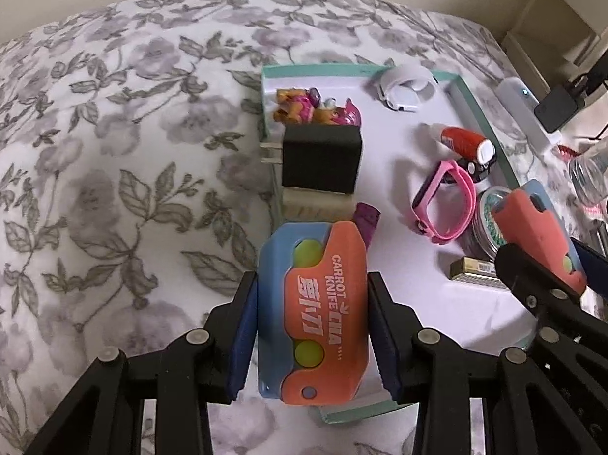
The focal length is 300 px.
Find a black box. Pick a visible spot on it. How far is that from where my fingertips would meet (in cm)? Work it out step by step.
Where the fingertips would meet: pixel (308, 281), depth ≈ 13.1 cm
Black box: pixel (320, 159), depth ≈ 19.0 cm
Forward = object depth - fingertip depth = 19.0 - 13.1 = 5.9 cm
Right of the fingertips ≈ 0.7 cm
Down from the fingertips ≈ -6.2 cm
Distance = √(forward² + right² + down²) = √(5.9² + 0.7² + (-6.2)²) = 8.6 cm
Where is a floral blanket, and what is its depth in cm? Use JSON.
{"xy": [96, 190], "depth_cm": 21.9}
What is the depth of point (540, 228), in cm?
11.3
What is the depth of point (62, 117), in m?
0.242
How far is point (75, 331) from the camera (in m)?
0.168
